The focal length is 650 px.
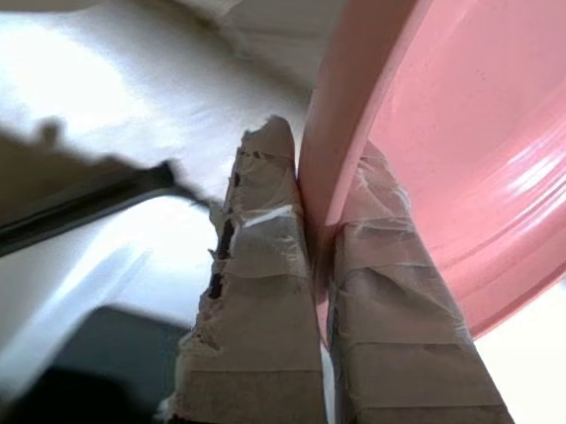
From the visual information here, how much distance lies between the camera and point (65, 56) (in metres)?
0.639

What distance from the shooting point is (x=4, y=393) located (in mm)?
459

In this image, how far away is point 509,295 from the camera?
8.06 inches

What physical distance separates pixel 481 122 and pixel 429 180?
0.022 metres

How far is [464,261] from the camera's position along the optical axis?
0.201m

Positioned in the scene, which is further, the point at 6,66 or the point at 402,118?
the point at 6,66

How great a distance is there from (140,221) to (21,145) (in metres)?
0.235

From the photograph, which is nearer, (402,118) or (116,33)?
(402,118)

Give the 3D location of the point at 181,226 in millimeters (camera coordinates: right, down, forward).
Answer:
(-79, 11, 495)

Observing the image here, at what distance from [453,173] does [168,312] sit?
1.204 ft

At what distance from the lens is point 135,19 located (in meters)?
0.658

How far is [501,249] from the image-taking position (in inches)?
8.08

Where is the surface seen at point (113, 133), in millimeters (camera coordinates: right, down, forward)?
(-186, -86, 690)

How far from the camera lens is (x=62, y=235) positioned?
463mm

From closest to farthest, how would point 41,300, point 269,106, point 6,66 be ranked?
point 41,300 → point 6,66 → point 269,106

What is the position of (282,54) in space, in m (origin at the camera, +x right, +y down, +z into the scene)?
(0.000, -0.153, 0.613)

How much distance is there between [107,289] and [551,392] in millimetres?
1272

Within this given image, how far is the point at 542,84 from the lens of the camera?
0.190 meters

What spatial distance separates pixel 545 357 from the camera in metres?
1.405

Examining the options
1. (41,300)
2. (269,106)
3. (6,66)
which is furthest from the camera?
(269,106)

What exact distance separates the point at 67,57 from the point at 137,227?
0.259 metres

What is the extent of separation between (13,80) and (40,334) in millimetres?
283

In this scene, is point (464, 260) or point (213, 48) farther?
point (213, 48)
